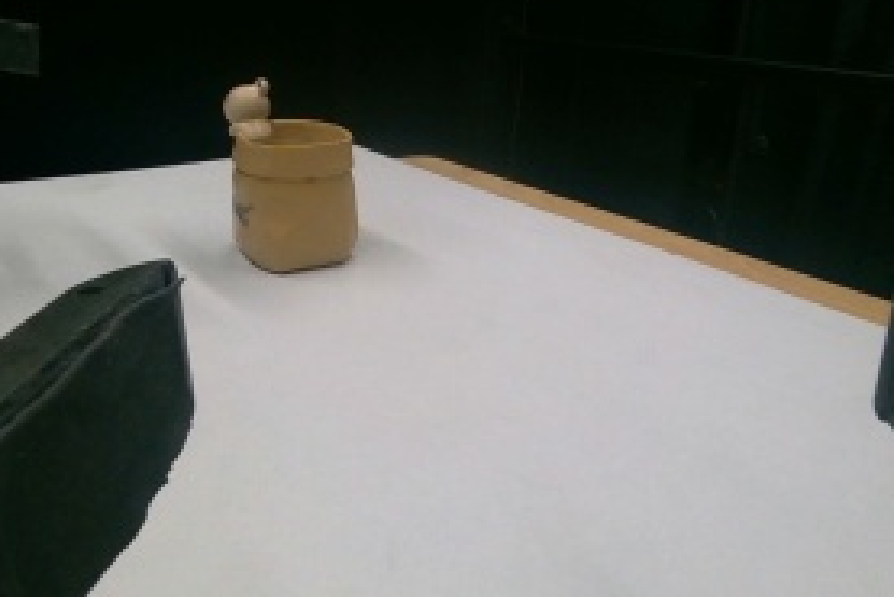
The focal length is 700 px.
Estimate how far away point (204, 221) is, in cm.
48.7
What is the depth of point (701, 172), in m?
1.578
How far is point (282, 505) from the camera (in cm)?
23.0
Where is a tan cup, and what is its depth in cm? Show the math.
Pixel: (295, 192)
Opposite edges: (233, 179), (352, 169)
Size in pixels = sqrt((352 - 233)**2 + (179 - 169)**2) = 119 px
Physical size ~ 6.8 cm
Depth = focal length * physical size / size in pixels = 700 * 6.8 / 119 = 40.0 cm
